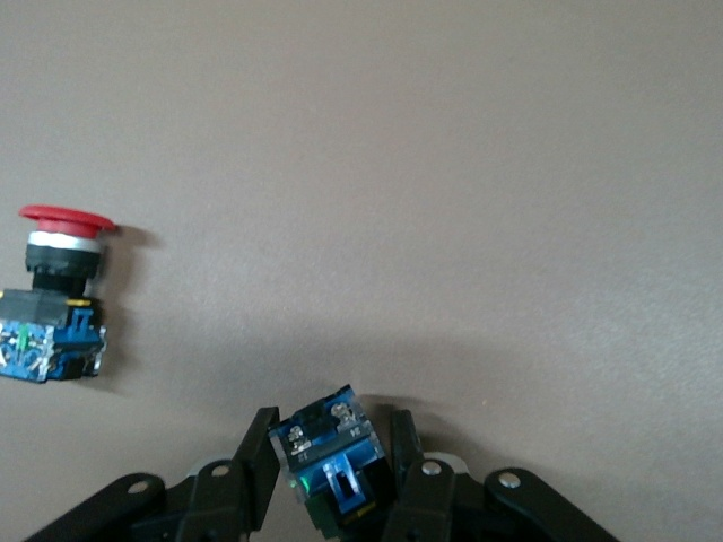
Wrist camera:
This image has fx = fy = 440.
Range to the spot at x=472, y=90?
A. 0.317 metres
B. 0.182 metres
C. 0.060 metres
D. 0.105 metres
B. 0.182 metres
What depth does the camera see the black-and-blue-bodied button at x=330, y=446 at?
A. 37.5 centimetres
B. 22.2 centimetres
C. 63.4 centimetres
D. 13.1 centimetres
D. 13.1 centimetres
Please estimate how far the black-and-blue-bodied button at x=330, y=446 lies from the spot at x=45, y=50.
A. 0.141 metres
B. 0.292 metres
B. 0.292 metres
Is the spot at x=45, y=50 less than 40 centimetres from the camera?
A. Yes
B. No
A. Yes
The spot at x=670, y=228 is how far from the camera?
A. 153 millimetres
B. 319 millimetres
A. 153 millimetres
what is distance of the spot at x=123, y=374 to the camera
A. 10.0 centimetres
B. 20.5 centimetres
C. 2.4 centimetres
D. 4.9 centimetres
B. 20.5 centimetres
